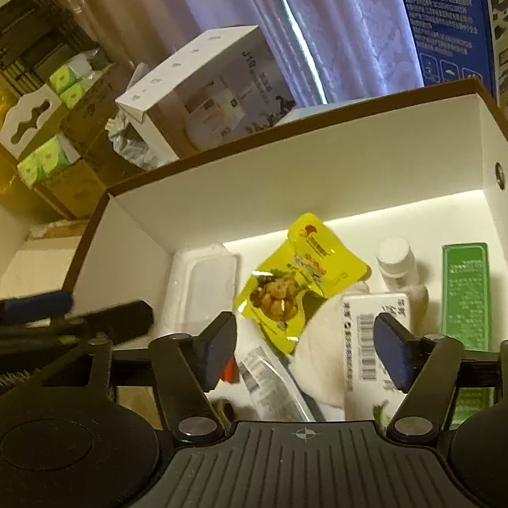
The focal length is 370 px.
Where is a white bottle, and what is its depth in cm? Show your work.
Pixel: (394, 254)
Edges: (380, 268), (414, 257)
Size in pixels = √((414 - 380)² + (268 - 257)²) = 36 px
Actual size ≈ 2.5 cm
Depth = focal length × actual size / size in pixels = 370 × 2.5 / 36 = 25.7 cm
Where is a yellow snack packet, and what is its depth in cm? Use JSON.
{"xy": [312, 263], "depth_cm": 31.4}
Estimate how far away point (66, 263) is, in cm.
102.3
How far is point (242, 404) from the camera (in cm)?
26.6
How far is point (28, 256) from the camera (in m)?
1.18
